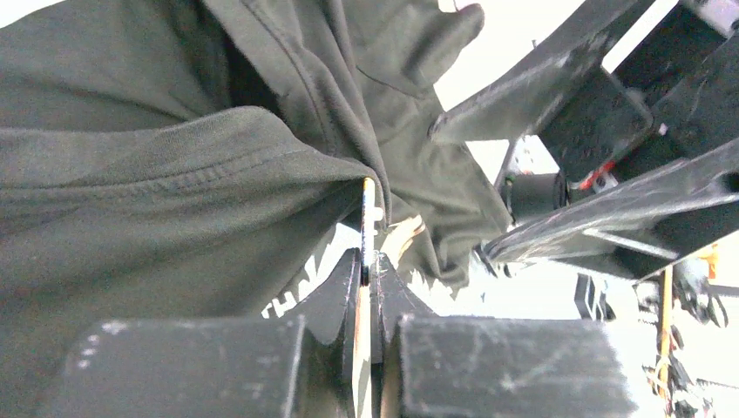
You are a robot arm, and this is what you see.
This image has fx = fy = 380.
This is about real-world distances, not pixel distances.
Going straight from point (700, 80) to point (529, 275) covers 0.427 m.
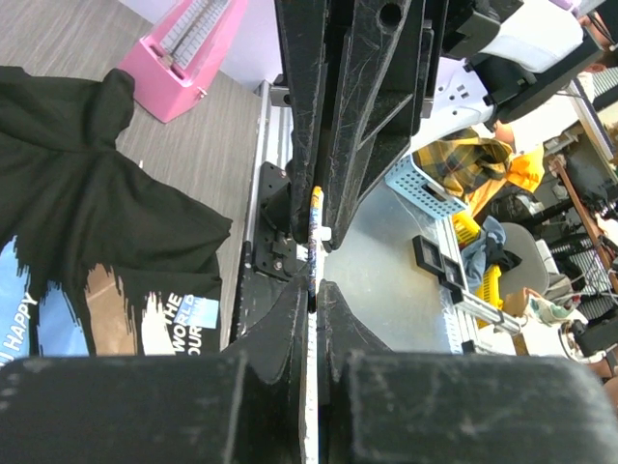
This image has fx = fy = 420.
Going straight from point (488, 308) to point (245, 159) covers 0.628 m.
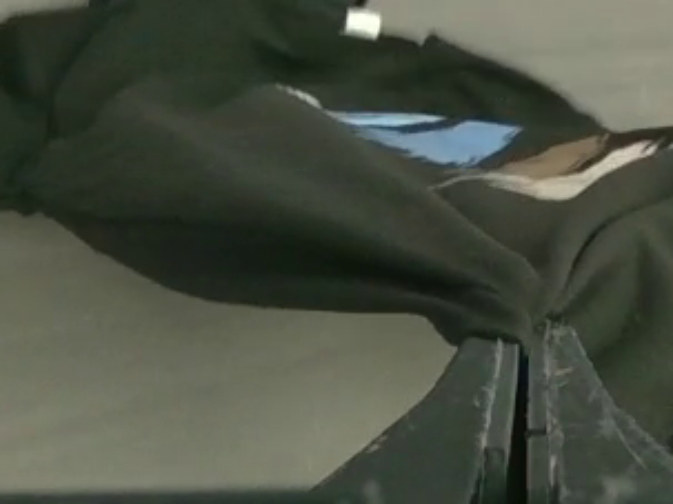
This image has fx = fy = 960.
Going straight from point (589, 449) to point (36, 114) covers 0.503 m.
